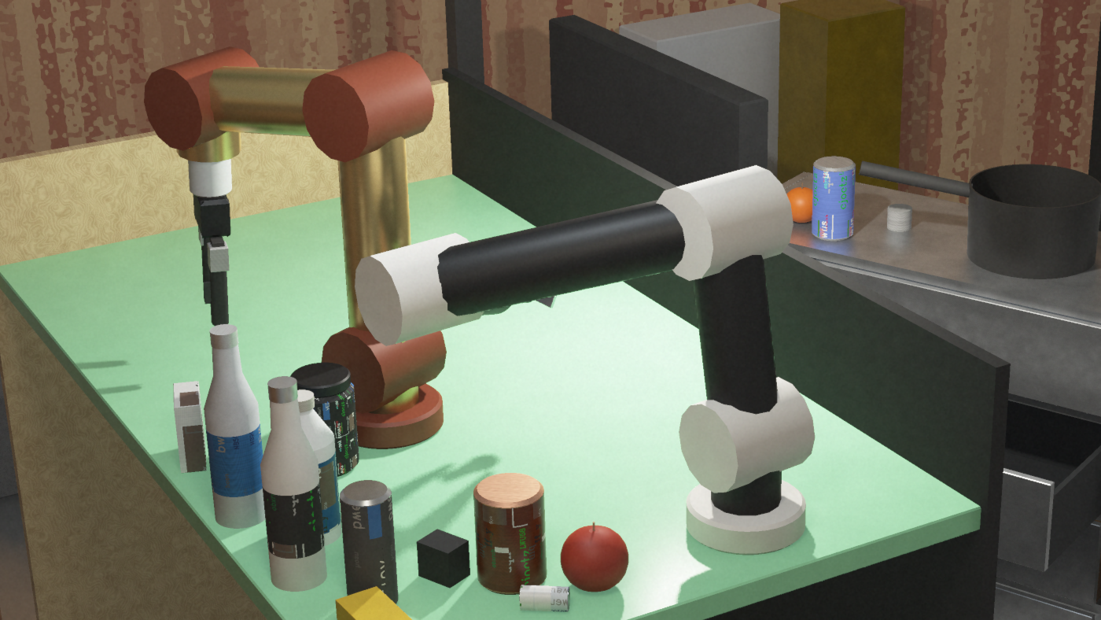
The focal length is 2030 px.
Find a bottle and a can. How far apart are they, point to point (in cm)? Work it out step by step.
Bottle: pixel (233, 436), depth ~ 224.3 cm
Can: pixel (369, 537), depth ~ 207.1 cm
Difference across the image ~ 18.9 cm
Depth difference = 224.3 - 207.1 = 17.2 cm
Total distance = sqrt(difference across the image**2 + depth difference**2) = sqrt(18.9**2 + 17.2**2) = 25.6 cm
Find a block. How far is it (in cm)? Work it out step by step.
Pixel: (443, 558)
Edges: (442, 531), (444, 585)
Size in the image = sqrt((444 - 442)**2 + (585 - 531)**2) = 54 px
Actual size ~ 5.8 cm
Distance from the camera = focal length * actual size / size in the image = 2030 * 5.8 / 54 = 218.0 cm
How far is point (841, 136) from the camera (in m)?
4.818
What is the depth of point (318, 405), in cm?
235.0
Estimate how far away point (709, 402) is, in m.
2.178
